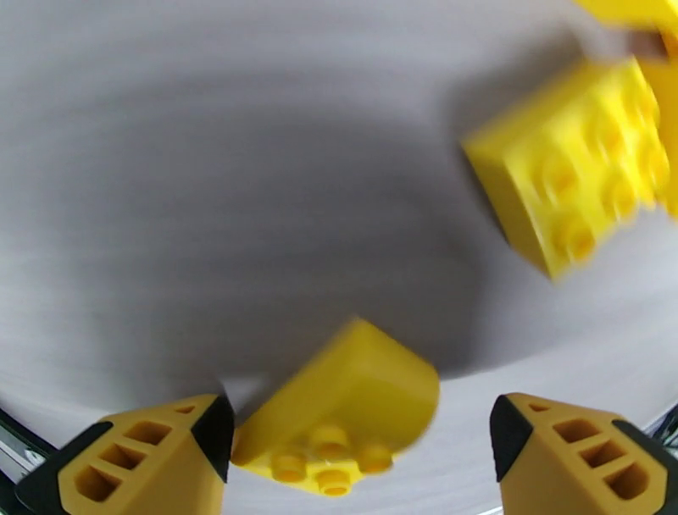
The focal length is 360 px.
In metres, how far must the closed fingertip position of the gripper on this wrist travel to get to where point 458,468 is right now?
0.072

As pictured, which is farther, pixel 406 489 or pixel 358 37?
pixel 406 489

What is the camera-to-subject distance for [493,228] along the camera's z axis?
0.267 feet

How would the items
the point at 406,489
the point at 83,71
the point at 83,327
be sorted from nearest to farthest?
the point at 83,71 → the point at 83,327 → the point at 406,489

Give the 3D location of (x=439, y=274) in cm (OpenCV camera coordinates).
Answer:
(2.2, 0.6, 8.4)

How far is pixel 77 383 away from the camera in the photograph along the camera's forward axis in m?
0.080

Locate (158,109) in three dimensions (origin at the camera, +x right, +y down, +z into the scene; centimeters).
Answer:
(-3.8, -2.8, 5.9)

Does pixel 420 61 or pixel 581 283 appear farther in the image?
pixel 581 283

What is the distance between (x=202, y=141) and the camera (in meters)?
0.063

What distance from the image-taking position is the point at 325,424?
0.235 ft

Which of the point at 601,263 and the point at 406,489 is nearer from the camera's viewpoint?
the point at 601,263

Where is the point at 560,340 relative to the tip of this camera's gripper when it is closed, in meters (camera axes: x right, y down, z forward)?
(0.071, -0.017, 0.014)

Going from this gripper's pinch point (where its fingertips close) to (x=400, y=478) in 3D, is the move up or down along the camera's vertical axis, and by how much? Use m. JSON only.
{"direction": "down", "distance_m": 0.043}

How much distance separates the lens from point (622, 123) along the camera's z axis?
56mm

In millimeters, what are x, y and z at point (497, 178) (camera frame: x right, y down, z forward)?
(30, -15, 67)

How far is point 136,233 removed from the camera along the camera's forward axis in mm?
68

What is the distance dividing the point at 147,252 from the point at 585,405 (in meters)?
0.185

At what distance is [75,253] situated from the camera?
0.066 m

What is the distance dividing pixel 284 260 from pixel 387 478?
0.331ft

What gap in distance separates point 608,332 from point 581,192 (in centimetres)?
8.7

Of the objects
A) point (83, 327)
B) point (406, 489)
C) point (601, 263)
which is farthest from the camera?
point (406, 489)

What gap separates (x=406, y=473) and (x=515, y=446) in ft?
0.205

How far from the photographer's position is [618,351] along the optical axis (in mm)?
118

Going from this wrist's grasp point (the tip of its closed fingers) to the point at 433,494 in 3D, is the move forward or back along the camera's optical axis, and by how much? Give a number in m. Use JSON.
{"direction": "forward", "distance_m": 0.042}

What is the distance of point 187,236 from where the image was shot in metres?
0.070

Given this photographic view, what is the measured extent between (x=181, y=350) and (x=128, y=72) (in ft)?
0.220

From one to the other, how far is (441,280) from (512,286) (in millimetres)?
23
